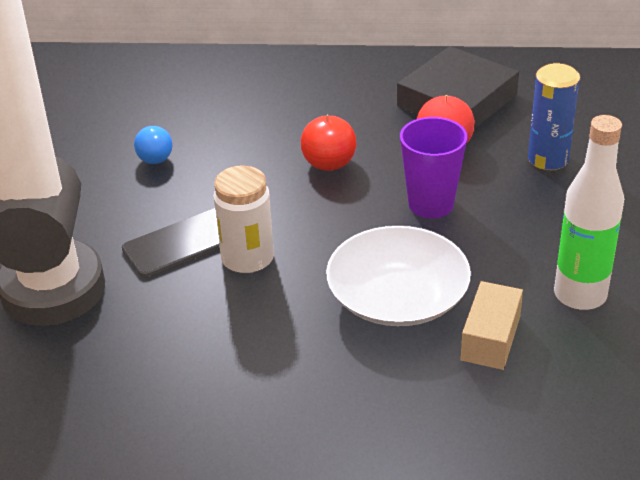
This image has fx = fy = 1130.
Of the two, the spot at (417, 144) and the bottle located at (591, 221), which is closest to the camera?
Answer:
The bottle located at (591, 221).
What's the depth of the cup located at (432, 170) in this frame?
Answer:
Roughly 135cm.
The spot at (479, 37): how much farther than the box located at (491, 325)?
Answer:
Roughly 73cm.
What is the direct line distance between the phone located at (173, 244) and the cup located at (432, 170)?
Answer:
Roughly 32cm.
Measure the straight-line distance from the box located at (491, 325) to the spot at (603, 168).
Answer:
Roughly 20cm.
